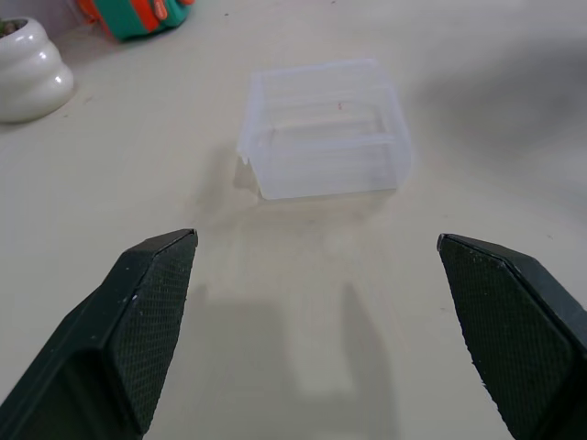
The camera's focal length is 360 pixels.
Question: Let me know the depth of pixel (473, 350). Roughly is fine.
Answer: 8 cm.

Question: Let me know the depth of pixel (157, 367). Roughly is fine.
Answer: 7 cm.

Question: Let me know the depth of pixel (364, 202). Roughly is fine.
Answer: 23 cm.

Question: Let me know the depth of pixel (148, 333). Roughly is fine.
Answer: 7 cm.

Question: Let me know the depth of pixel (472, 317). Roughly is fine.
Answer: 8 cm.

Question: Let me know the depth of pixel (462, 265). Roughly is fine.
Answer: 9 cm.

